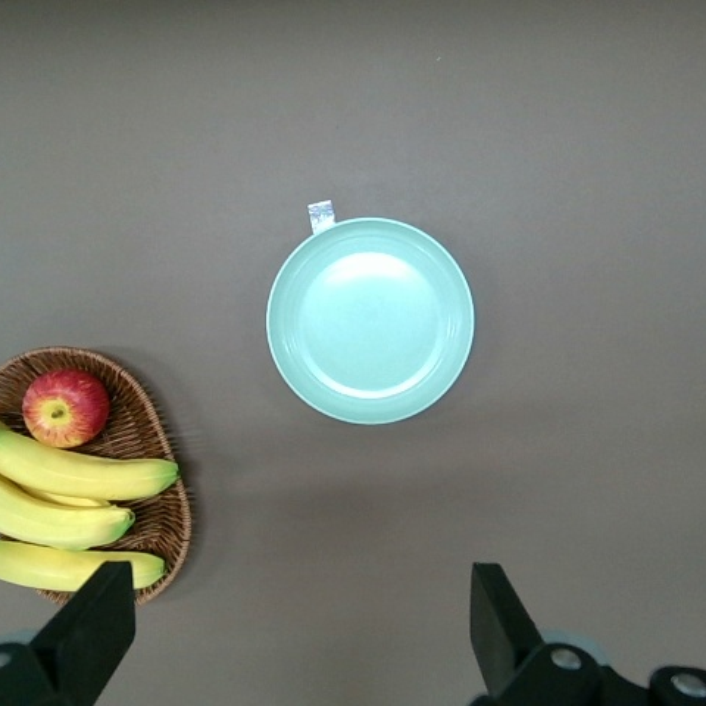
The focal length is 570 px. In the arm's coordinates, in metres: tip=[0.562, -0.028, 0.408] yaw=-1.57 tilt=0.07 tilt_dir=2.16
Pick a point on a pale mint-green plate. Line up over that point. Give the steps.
Pale mint-green plate: pixel (369, 309)
Where the gripper would land: (355, 368)
Gap right in the image ≈ 0.015 m
Gap up in the image ≈ 0.058 m
Image right, in the arm's axes = (cos(yaw), sin(yaw)) = (cos(-1.57), sin(-1.57)) = (0.001, -1.000)
Image up, in the arm's axes = (-sin(yaw), cos(yaw)) = (1.000, 0.001)
Move = gap right × image right + gap up × image up = 0.015 × (0.001, -1.000) + 0.058 × (1.000, 0.001) = (0.058, -0.015) m
New position = tip + move = (0.562, -0.028) + (0.058, -0.015) = (0.620, -0.043) m
Distance to move = √(0.058² + (-0.015)²) = 0.060 m
Lined up already (within 0.02 m)? 0.060 ≥ 0.02, so no
